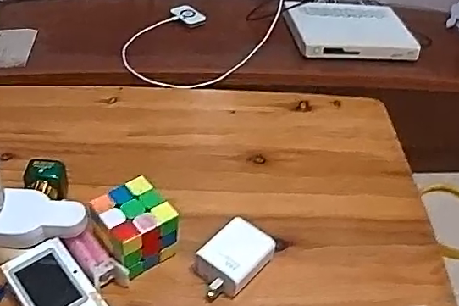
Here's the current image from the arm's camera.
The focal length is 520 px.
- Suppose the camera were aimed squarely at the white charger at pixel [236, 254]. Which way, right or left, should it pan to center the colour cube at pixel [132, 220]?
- Left.
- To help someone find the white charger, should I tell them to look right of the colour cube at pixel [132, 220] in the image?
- Yes.
